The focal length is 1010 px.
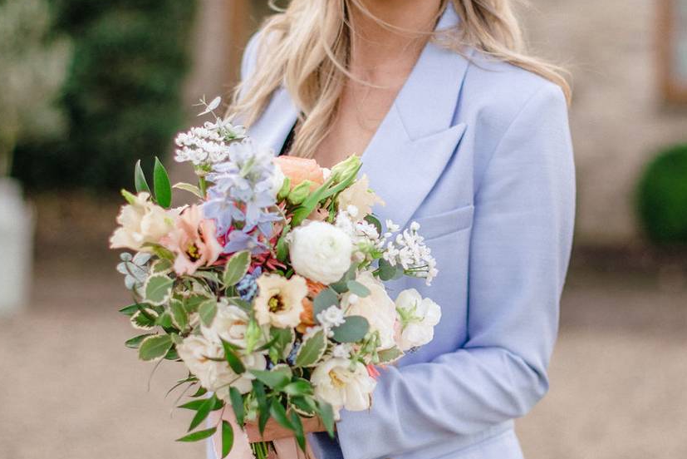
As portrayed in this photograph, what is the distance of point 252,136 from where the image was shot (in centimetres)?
223

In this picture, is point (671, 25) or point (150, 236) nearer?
point (150, 236)

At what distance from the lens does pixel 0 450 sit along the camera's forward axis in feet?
18.9

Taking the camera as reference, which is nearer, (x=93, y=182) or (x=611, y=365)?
(x=611, y=365)

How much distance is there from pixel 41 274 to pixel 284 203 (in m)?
9.45

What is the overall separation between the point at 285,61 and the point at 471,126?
0.59 meters

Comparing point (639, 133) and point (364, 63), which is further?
point (639, 133)

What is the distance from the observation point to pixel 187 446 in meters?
5.90

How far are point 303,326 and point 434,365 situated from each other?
37cm

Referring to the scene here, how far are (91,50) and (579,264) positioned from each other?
19.0 ft

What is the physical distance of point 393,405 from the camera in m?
1.75

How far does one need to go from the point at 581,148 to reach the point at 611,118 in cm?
49

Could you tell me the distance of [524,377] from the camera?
1.81 metres

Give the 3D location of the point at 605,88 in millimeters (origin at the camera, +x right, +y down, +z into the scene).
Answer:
(3111, -1674, 12001)

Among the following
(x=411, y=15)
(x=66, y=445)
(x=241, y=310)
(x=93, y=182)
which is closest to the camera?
(x=241, y=310)

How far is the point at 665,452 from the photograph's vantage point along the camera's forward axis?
228 inches

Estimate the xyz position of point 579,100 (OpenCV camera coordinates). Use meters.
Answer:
(2.79, -1.53, 11.94)

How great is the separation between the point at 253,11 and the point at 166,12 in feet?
6.13

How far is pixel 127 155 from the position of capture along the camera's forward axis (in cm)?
1088

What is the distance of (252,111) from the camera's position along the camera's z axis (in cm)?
229

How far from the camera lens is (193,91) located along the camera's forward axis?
40.9 feet

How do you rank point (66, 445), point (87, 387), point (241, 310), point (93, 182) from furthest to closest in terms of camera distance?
point (93, 182) → point (87, 387) → point (66, 445) → point (241, 310)

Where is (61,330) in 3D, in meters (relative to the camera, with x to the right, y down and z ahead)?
(-2.30, 0.83, 8.33)
